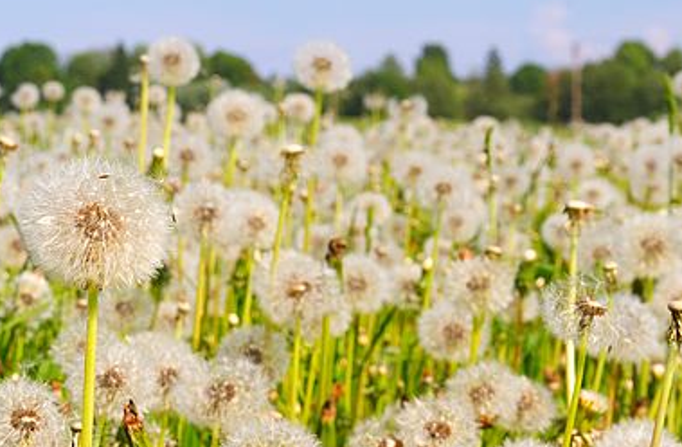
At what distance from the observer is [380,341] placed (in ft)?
15.3

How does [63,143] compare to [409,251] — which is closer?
[409,251]

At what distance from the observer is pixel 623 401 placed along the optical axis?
4.88 metres

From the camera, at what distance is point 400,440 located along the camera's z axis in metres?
2.94

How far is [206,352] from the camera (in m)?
4.38

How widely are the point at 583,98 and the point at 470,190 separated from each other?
21.9 meters

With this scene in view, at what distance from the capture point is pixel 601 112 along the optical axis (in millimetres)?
26736

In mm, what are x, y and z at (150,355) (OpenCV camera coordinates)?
(-424, 294, 3159)

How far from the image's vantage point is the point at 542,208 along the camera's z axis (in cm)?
885

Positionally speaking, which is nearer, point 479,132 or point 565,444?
point 565,444

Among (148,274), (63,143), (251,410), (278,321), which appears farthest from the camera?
(63,143)

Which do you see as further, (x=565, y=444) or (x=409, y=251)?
(x=409, y=251)

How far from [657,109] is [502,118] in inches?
128

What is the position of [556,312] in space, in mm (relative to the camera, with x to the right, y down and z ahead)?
(365, 151, 2462)

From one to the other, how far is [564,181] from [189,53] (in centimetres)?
354

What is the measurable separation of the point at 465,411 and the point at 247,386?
48 cm

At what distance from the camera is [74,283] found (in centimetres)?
180

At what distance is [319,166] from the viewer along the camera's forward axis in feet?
18.2

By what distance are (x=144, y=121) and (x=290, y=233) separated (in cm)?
214

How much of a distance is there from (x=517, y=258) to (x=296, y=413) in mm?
1710

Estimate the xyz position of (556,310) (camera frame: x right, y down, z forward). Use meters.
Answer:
(0.37, 0.15, 2.46)

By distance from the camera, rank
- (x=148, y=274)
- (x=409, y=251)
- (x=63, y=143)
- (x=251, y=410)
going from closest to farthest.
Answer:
(x=148, y=274), (x=251, y=410), (x=409, y=251), (x=63, y=143)

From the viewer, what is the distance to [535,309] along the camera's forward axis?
17.7 feet
